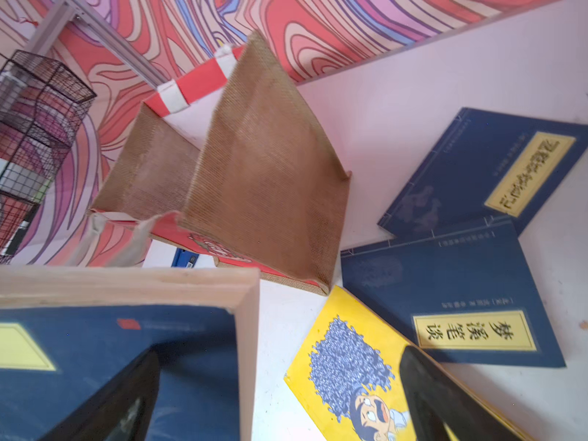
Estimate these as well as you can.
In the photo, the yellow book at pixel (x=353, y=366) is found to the right of the gripper.
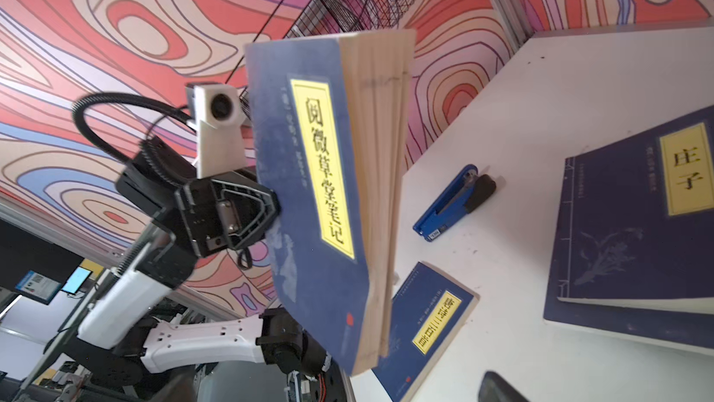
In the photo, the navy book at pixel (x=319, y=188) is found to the left of the gripper.
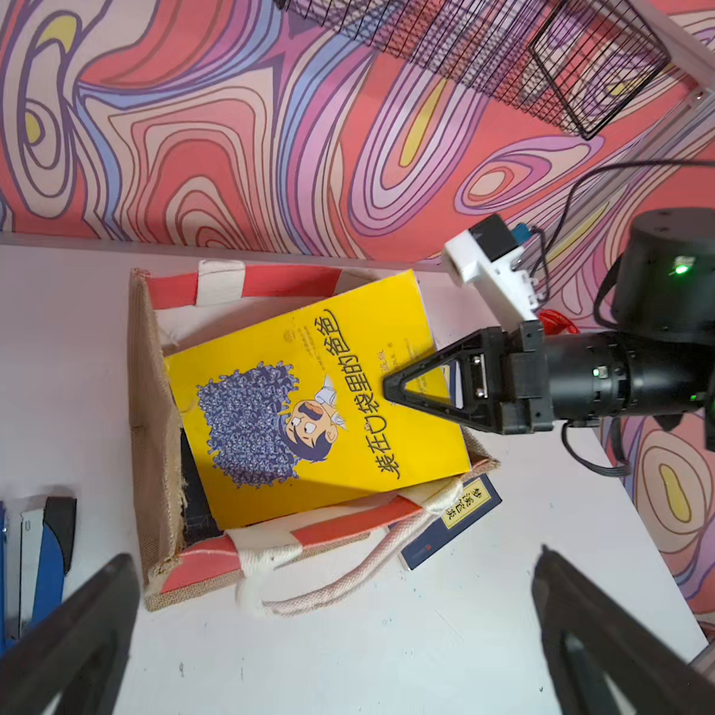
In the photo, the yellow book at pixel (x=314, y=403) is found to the left of the gripper.
